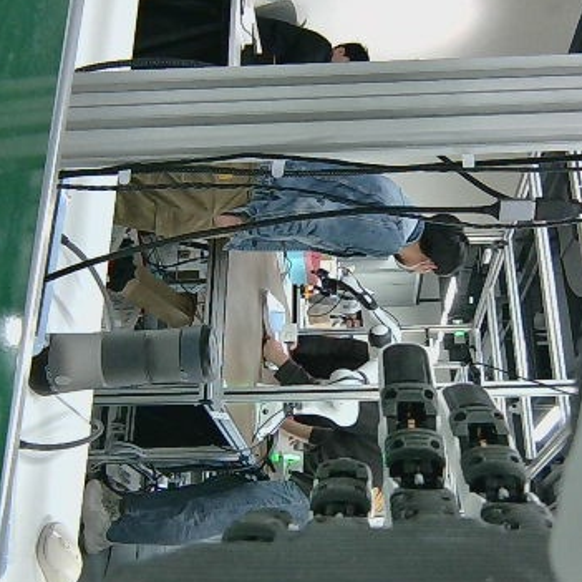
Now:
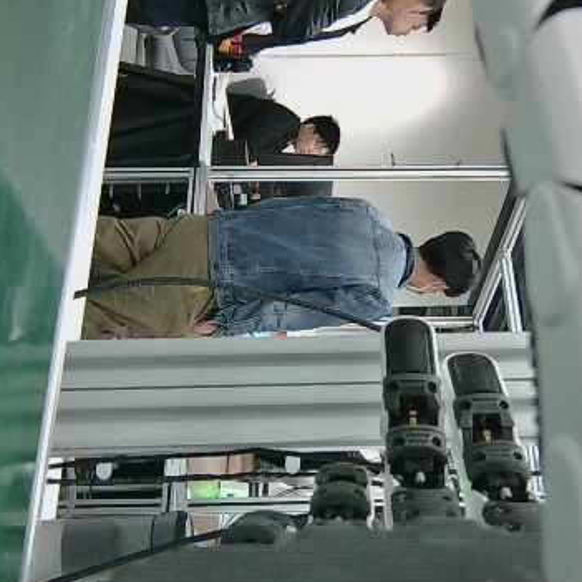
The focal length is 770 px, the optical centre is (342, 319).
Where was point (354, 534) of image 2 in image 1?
on the gripper
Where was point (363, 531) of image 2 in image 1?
on the gripper
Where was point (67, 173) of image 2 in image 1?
out of view
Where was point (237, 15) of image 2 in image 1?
out of view
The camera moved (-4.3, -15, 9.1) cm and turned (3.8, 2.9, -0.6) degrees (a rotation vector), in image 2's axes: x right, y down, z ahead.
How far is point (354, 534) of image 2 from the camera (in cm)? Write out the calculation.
In image 1: it moves with the camera, so can't triangulate
Estimated depth: about 10.3 cm
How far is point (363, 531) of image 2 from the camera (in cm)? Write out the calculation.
In image 1: it moves with the camera, so can't triangulate
Estimated depth: about 10.4 cm
